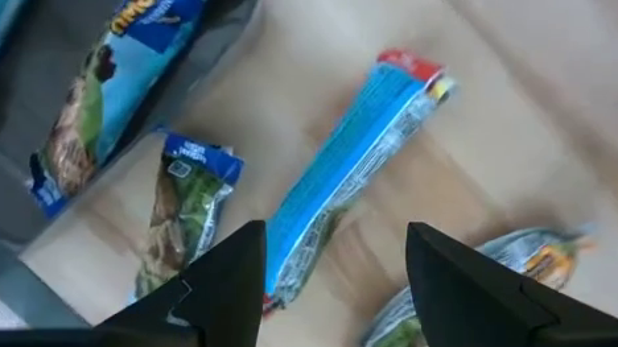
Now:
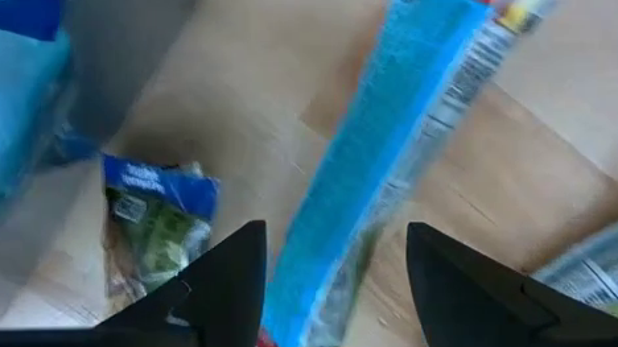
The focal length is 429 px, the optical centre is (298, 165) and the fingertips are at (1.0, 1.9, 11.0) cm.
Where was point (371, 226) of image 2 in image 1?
[336, 201]
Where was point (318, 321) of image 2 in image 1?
[291, 264]
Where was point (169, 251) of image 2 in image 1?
[203, 200]
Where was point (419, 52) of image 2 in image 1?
[381, 101]
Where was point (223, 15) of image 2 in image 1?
[268, 60]
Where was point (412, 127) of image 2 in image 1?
[372, 143]
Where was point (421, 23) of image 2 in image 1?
[386, 86]
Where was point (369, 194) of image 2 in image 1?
[338, 182]
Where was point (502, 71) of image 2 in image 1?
[429, 123]
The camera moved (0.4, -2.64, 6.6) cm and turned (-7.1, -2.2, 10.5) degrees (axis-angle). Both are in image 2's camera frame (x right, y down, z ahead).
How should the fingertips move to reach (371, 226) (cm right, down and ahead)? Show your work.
In image 1: (336, 201)
Lens distortion: small
Corrected for the turn = (336, 201) rotated by (7.1, 2.2, -10.5) degrees = (354, 139)
Parallax in y = 139 - 226 = -87 px
Pixels from centre = 139 - 165 = -26 px
Depth = (focal length * move down - pixels from centre * move ahead) / parallax = (429 * (-2.64) - (-26) * 6.6) / (-87) = (-1132.56 - (-171.6)) / (-87) = -960.96 / (-87) = 11.0 cm
Right of the camera = (x - centre x) * depth / focal length = (371 - 298) * 11.0 / 429 = 1.9 cm
Down from the camera = (y - centre y) * depth / focal length = (226 - 165) * 11.0 / 429 = 1.6 cm
From the fingertips = (right, down, depth) - fingertips = (1.9, 1.6, 11.0) - (1.0, 1.9, 11.0) = (0.9, -0.3, 0.0) cm
Would the fingertips close on that exact spot? yes
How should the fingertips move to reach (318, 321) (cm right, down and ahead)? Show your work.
In image 1: (291, 264)
Lens distortion: small
Corrected for the turn = (291, 264) rotated by (7.1, 2.2, -10.5) degrees = (320, 208)
Parallax in y = 208 - 321 = -113 px
Pixels from centre = 208 - 165 = 43 px
Depth = (focal length * move down - pixels from centre * move ahead) / parallax = (429 * (-2.64) - 43 * 6.6) / (-113) = (-1132.56 - 283.8) / (-113) = -1416.36 / (-113) = 12.5 cm
Right of the camera = (x - centre x) * depth / focal length = (318 - 298) * 12.5 / 429 = 0.6 cm
Down from the camera = (y - centre y) * depth / focal length = (321 - 165) * 12.5 / 429 = 4.5 cm
From the fingertips = (right, down, depth) - fingertips = (0.6, 4.5, 12.5) - (1.0, 1.9, 11.0) = (-0.4, 2.6, 1.5) cm
Would the fingertips close on that exact spot? no
